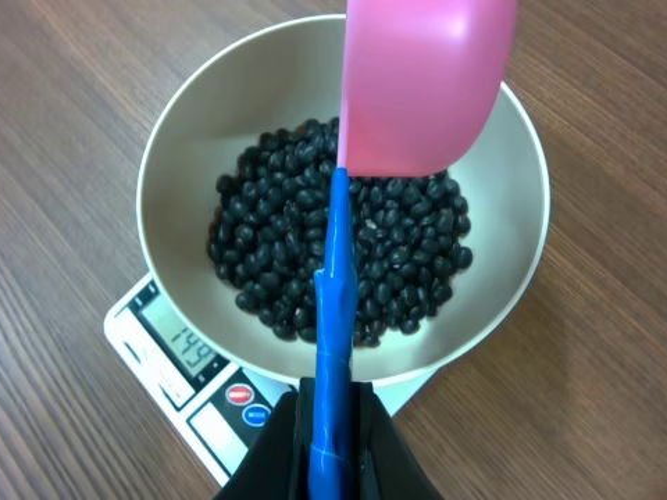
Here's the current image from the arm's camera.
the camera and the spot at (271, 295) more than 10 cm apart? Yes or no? Yes.
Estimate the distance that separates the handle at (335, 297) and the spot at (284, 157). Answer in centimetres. About 16.6 cm.
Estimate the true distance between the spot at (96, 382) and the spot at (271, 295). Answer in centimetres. About 13.0 cm.
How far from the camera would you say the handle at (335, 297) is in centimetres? About 7.5 cm.
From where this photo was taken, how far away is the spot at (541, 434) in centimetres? About 24.4 cm.
